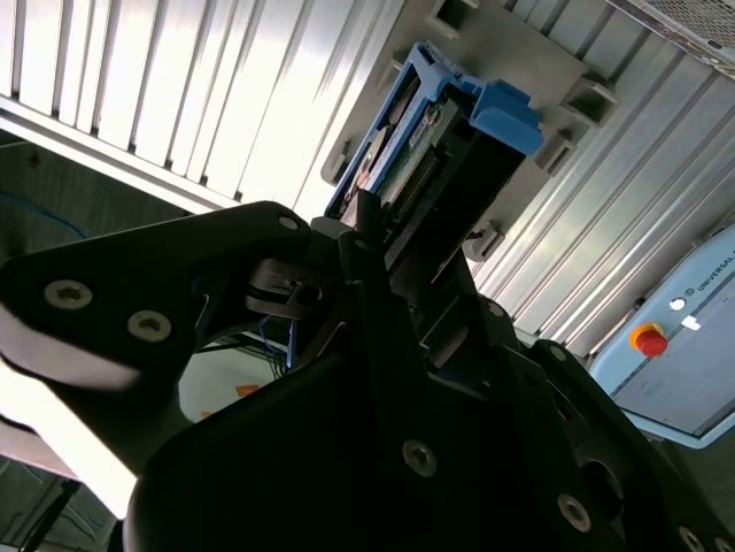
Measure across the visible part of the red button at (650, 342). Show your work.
Real size ≈ 3.2 cm
Endpoints: (641, 332), (662, 354)
Apparent size = sqrt((662 - 641)^2 + (354 - 332)^2) = 30 px
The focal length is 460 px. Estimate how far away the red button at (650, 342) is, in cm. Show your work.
Depth = focal length * real size / apparent size = 460 * 3.2 / 30 = 49.1 cm
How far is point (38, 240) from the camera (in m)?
1.512
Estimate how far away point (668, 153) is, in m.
0.444
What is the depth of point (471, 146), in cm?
12.4
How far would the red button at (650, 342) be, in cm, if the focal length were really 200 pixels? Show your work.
Depth = focal length * real size / apparent size = 200 * 3.2 / 30 = 21.3 cm
